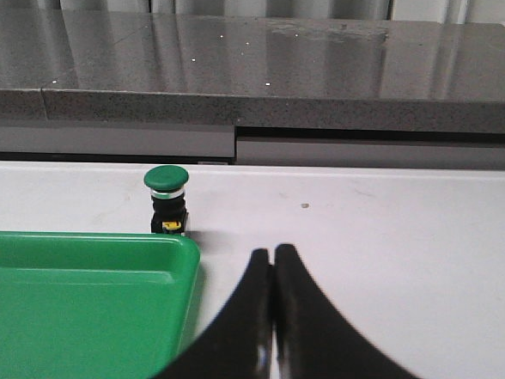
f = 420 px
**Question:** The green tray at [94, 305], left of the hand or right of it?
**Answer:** left

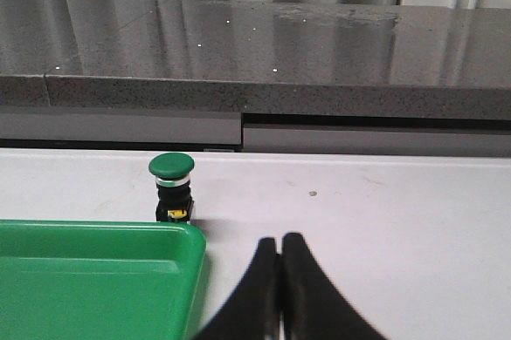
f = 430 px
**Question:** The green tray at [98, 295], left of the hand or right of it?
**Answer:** left

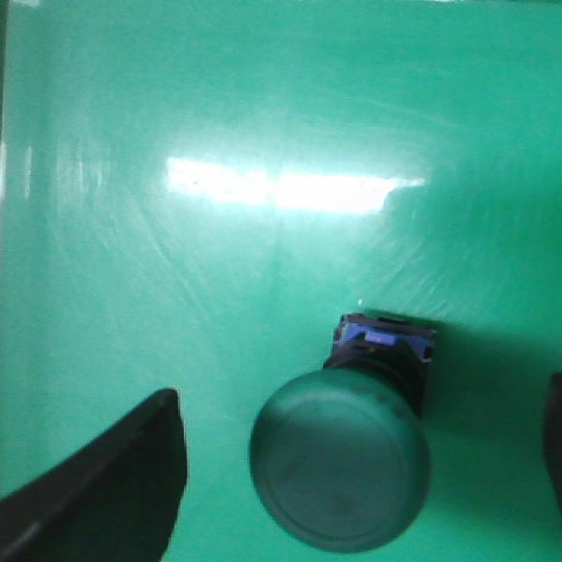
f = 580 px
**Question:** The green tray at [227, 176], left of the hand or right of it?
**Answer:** left

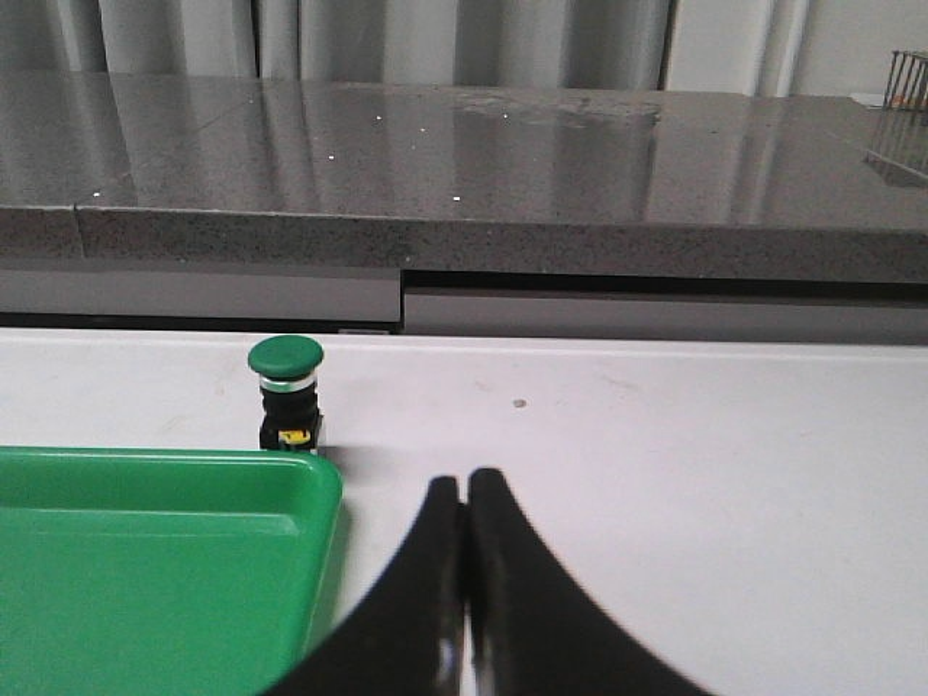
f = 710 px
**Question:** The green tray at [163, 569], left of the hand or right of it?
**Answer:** left

